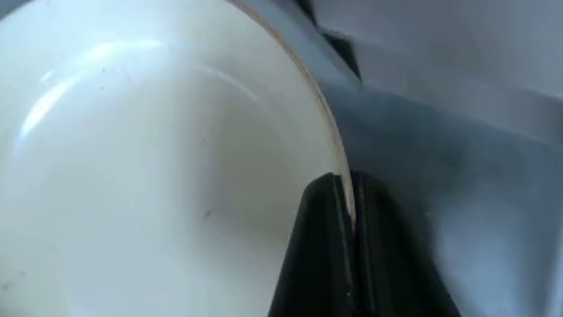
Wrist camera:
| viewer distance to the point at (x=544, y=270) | 85.6 cm |
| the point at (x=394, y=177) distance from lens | 92.6 cm |
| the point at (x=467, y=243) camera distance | 89.6 cm |
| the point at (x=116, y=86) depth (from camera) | 26.0 cm |
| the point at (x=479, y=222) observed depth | 88.7 cm |
